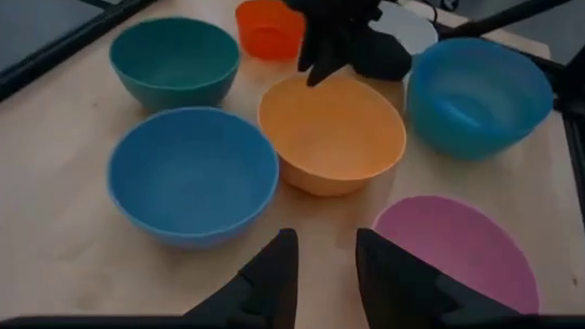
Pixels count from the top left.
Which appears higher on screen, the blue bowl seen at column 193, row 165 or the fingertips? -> The blue bowl seen at column 193, row 165 is higher in the picture.
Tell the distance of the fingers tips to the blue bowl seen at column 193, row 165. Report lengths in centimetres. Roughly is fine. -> It measures 29 cm.
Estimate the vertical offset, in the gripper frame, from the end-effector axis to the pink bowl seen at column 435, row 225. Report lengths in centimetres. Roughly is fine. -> The gripper's vertical error to the pink bowl seen at column 435, row 225, expressed in its own frame, is 10 cm down.
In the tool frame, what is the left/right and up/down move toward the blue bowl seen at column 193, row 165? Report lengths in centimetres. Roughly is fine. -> The sideways and vertical offset from the gripper's axis to the blue bowl seen at column 193, row 165 is 12 cm to the left and 5 cm down.
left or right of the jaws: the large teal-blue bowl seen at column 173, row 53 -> It's left for the large teal-blue bowl seen at column 173, row 53.
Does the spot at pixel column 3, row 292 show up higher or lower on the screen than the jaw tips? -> The spot at pixel column 3, row 292 is lower in the photo.
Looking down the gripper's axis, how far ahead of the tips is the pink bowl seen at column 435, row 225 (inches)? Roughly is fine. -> The pink bowl seen at column 435, row 225 is 9 in ahead.
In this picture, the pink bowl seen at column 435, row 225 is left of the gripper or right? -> I'm going with right.
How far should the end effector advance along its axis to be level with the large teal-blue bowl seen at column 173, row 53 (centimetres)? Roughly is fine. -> Estimated 41 cm.
